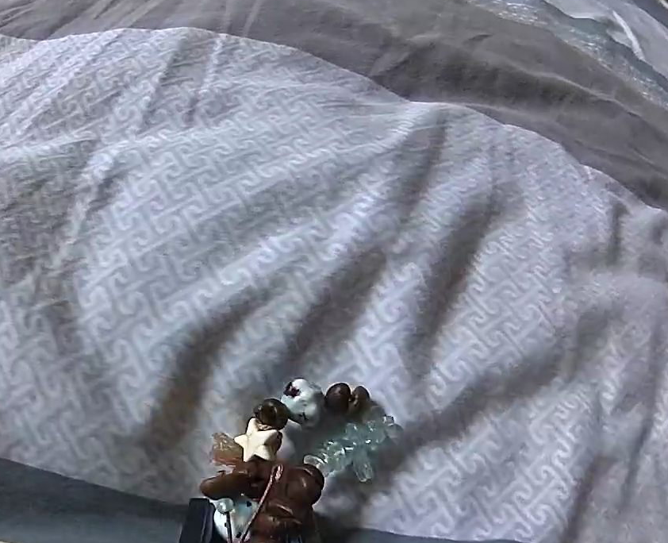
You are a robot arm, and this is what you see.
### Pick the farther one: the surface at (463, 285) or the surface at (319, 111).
The surface at (319, 111) is farther.

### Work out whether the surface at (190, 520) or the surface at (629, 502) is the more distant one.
It would be the surface at (629, 502).

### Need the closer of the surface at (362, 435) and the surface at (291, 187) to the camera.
The surface at (362, 435), it seems.

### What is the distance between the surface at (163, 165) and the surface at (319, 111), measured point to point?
I get 0.062 m.

